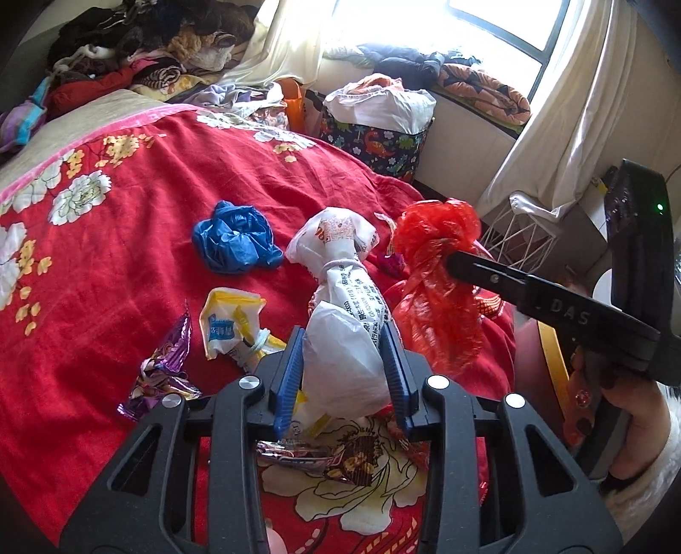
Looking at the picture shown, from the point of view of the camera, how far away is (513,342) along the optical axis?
0.266 m

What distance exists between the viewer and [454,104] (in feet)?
3.684

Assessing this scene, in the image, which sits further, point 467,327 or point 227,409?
point 467,327

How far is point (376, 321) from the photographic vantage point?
122 mm

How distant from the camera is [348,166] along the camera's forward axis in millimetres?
376

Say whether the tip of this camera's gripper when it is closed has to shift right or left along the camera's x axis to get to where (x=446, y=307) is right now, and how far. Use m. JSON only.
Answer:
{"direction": "right", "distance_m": 0.068}

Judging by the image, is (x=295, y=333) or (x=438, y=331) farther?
(x=438, y=331)

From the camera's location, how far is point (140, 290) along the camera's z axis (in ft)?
0.489

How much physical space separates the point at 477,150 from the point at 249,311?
150.6cm

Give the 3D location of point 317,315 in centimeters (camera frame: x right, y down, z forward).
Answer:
(-1.0, 2.0, 11.6)

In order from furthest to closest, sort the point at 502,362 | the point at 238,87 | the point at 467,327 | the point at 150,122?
the point at 238,87 > the point at 150,122 > the point at 502,362 > the point at 467,327

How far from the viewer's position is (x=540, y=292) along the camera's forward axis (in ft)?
0.318

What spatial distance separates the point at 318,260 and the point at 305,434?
4.46 inches

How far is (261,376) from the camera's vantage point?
0.273ft

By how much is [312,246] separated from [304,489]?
162 mm

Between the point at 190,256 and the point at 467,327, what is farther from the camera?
the point at 190,256

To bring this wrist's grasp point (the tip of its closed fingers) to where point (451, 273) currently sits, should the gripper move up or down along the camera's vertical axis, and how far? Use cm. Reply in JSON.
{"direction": "up", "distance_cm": 3.3}

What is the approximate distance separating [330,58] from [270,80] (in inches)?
16.85

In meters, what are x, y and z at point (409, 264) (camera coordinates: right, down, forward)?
(0.051, -0.005, 0.188)

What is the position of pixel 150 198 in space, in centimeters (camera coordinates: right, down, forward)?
(-20.9, -8.0, 22.7)

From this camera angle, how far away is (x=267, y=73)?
117.6cm

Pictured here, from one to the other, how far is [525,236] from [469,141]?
23.72 inches

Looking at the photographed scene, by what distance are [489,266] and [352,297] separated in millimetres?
92

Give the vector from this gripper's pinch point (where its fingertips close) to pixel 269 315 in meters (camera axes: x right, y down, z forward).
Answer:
(-0.050, -0.003, 0.052)

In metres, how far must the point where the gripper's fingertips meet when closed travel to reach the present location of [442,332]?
0.070

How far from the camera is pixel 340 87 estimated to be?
4.460 feet

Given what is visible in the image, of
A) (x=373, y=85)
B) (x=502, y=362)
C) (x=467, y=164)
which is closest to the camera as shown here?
(x=502, y=362)
